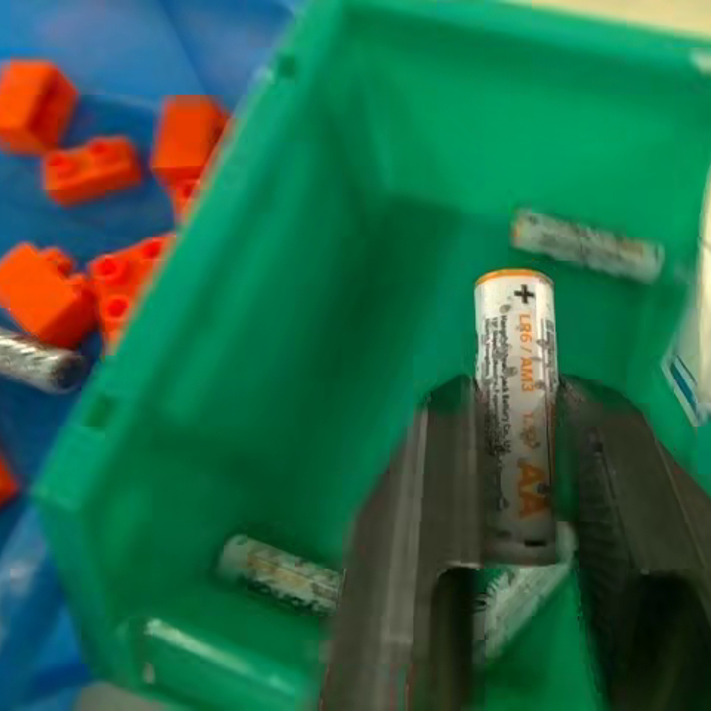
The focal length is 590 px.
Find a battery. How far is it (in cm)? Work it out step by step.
Pixel: (516, 415)
Opposite edges: (514, 270), (520, 564)
Apparent size = sqrt((520 - 514)^2 + (564 - 270)^2) = 294 px
Real size ≈ 4.9 cm
Depth = focal length * real size / apparent size = 590 * 4.9 / 294 = 9.8 cm
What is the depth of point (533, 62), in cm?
14.9
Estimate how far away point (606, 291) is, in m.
0.196
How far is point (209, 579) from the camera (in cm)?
15.1
